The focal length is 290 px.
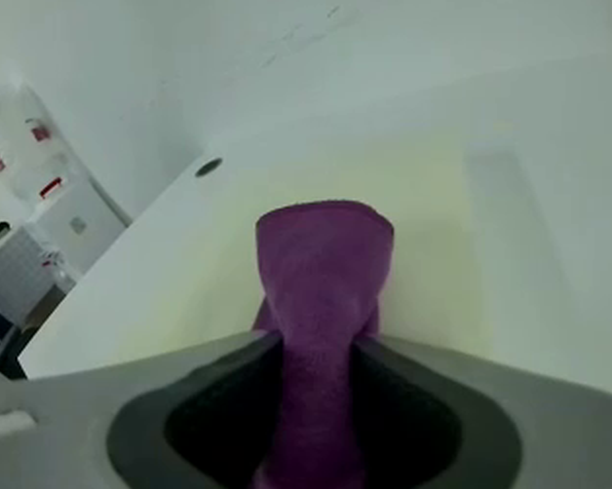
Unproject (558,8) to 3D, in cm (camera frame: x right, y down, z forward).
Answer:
(37.8, -32.8, 26.1)

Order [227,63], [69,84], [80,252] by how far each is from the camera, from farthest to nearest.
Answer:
1. [80,252]
2. [69,84]
3. [227,63]

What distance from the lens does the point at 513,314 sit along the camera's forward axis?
16.2cm

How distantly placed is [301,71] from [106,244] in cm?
113.4

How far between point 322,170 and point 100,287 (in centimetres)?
39.3

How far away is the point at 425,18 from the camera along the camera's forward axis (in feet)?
1.142

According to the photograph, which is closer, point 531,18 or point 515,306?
point 515,306

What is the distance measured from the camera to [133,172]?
2.999 ft

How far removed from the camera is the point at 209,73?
0.543m

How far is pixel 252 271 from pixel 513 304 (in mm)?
230

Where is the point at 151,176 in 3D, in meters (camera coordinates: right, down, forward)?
(-0.514, -0.212, 0.887)

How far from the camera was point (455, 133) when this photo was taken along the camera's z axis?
0.313 meters

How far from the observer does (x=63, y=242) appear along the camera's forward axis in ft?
3.248

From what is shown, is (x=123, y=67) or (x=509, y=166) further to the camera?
(x=123, y=67)

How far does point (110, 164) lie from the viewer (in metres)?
0.936

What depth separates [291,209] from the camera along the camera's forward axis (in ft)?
0.427

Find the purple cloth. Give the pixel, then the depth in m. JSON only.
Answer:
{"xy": [316, 281], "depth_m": 0.110}

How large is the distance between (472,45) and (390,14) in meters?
0.140
